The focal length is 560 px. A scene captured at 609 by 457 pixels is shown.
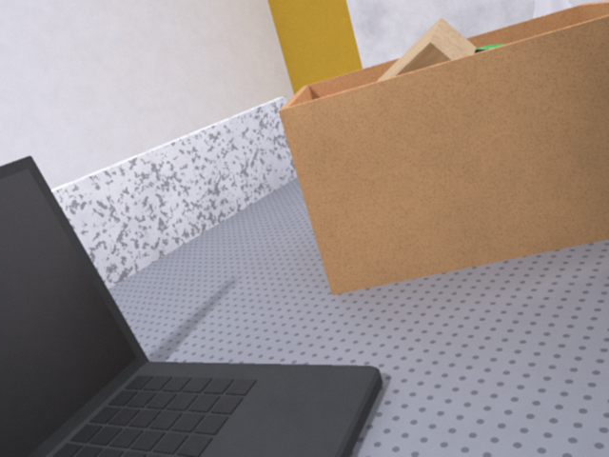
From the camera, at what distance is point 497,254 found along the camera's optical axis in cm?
47.7

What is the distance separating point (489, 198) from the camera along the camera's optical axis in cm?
46.2

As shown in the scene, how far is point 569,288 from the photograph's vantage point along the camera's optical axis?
0.411 meters

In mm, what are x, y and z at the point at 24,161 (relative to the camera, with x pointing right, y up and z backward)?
(-210, 50, -410)

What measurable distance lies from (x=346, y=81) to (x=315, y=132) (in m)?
0.195

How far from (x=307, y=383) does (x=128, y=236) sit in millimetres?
440

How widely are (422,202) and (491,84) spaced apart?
4.12 inches

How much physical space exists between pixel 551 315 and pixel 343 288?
6.93 inches

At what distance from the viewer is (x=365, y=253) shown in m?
0.488

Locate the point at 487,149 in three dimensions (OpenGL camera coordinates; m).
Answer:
(0.144, 0.062, -0.449)

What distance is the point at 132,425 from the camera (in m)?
0.369

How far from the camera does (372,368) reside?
359mm

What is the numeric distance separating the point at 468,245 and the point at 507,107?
11.5cm

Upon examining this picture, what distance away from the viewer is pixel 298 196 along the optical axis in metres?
0.871

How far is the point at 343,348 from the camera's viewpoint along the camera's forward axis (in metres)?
0.414

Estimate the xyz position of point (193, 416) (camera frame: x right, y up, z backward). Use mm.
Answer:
(-72, -122, -360)

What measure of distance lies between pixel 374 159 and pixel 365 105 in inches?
1.75

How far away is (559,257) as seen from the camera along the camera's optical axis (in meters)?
0.458
